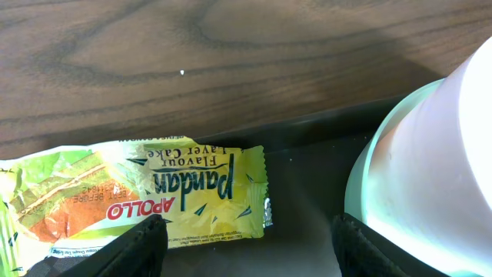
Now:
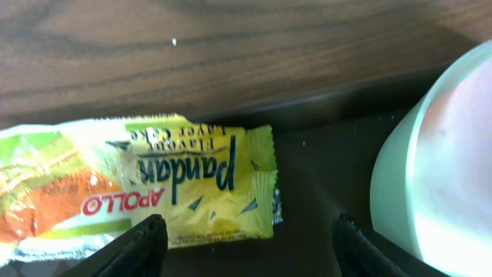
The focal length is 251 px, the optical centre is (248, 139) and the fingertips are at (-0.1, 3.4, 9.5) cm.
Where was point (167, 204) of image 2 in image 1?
[176, 210]
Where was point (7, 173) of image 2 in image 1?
[47, 184]
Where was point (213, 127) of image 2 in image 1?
[215, 147]
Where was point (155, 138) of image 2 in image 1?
[168, 155]
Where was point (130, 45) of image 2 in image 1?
[144, 75]
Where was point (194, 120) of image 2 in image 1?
[200, 141]
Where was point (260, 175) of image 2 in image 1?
[254, 187]
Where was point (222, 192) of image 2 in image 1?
[223, 201]
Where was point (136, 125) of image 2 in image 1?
[152, 145]
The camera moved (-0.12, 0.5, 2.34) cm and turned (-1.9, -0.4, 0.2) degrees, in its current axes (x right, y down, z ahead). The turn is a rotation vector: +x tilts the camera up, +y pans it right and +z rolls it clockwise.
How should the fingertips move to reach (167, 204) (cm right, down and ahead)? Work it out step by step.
Same point in image 1: (176, 210)
Lens distortion: small
Corrected for the turn = (176, 210) rotated by (1.9, 0.4, -0.2) degrees = (179, 201)
Shift in x = 179 - 167 = 12 px
Pixels from centre = 179 - 248 = -69 px
Depth = (focal length × move right - pixels from centre × move ahead) / shift = (251 × (-0.12) - (-69) × 2.34) / 12 = (-30.12 - (-161.46)) / 12 = 131.34 / 12 = 10.9 cm
Right of the camera = (x - centre x) × depth / focal length = (167 - 248) × 10.9 / 251 = -3.5 cm
Down from the camera = (y - centre y) × depth / focal length = (204 - 139) × 10.9 / 251 = 2.8 cm
From the fingertips = (right, down, depth) - fingertips = (-3.5, 2.8, 10.9) - (-0.1, 3.4, 9.5) = (-3.4, -0.6, 1.4) cm
Between the fingers? maybe
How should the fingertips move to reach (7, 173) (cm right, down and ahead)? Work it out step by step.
Same point in image 1: (47, 184)
Lens distortion: small
Corrected for the turn = (47, 184) rotated by (1.9, 0.4, -0.2) degrees = (51, 176)
Shift in x = 51 - 7 = 44 px
Pixels from centre = 51 - 248 = -197 px
Depth = (focal length × move right - pixels from centre × move ahead) / shift = (251 × (-0.12) - (-197) × 2.34) / 44 = (-30.12 - (-460.98)) / 44 = 430.86 / 44 = 9.8 cm
Right of the camera = (x - centre x) × depth / focal length = (7 - 248) × 9.8 / 251 = -9.4 cm
Down from the camera = (y - centre y) × depth / focal length = (173 - 139) × 9.8 / 251 = 1.3 cm
From the fingertips = (right, down, depth) - fingertips = (-9.4, 1.3, 9.8) - (-0.1, 3.4, 9.5) = (-9.3, -2.1, 0.3) cm
Between the fingers? no
